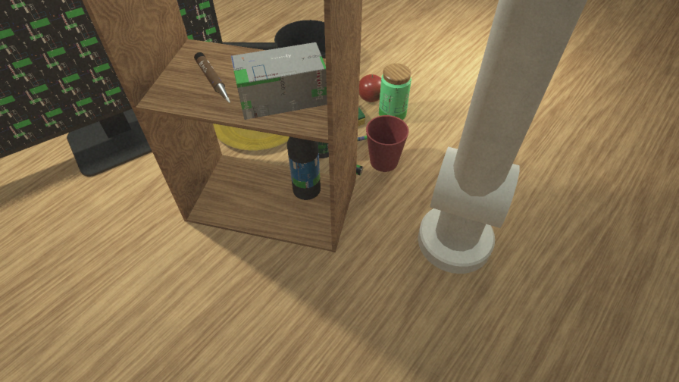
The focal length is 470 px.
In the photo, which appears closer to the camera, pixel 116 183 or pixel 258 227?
pixel 258 227

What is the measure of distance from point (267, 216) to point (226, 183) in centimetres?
13.2

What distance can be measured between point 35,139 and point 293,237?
593mm

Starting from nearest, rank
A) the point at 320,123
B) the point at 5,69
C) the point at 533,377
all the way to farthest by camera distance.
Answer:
1. the point at 320,123
2. the point at 533,377
3. the point at 5,69

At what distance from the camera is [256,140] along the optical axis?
1.09m

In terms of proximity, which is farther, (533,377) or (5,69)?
(5,69)

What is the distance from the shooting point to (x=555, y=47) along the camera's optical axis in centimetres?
49.1

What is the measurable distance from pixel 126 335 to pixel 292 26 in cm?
85.6

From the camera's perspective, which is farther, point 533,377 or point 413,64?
point 413,64

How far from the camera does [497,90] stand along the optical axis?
55.4cm

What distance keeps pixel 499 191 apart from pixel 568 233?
310mm

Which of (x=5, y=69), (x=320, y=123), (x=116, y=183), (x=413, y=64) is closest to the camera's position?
(x=320, y=123)

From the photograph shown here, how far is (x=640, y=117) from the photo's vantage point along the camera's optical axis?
114.5 centimetres

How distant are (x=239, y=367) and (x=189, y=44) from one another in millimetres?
561

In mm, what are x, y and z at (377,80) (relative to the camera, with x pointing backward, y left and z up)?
(-1142, -94, 270)

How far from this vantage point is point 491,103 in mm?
574

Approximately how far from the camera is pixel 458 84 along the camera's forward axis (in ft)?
4.03

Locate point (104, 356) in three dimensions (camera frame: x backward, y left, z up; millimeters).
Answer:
(-786, 397, -279)

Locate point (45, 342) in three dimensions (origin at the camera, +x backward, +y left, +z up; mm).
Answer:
(-802, 507, -260)

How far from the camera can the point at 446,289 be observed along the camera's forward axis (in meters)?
0.86

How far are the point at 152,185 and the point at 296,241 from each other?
357 mm

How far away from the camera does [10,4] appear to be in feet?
2.64

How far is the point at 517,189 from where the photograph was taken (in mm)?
1006
